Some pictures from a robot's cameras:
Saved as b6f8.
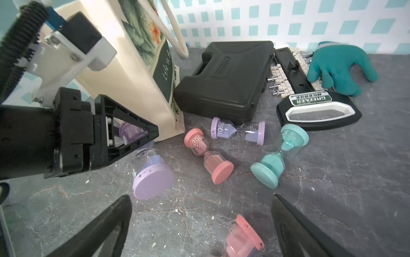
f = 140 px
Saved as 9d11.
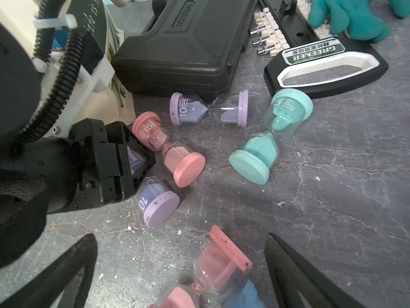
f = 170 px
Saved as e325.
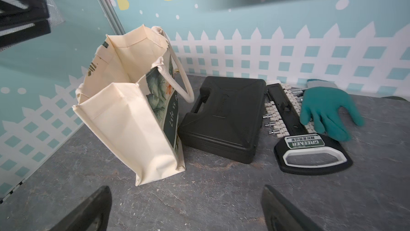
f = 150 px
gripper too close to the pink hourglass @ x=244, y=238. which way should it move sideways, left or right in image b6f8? left
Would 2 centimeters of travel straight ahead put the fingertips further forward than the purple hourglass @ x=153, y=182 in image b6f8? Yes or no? no
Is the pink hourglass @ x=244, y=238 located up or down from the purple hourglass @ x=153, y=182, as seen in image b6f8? down
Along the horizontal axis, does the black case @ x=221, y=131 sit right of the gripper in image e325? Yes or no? yes
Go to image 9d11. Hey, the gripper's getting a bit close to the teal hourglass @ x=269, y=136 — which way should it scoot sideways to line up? right
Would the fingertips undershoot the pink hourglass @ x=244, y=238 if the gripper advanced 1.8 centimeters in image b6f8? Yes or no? yes
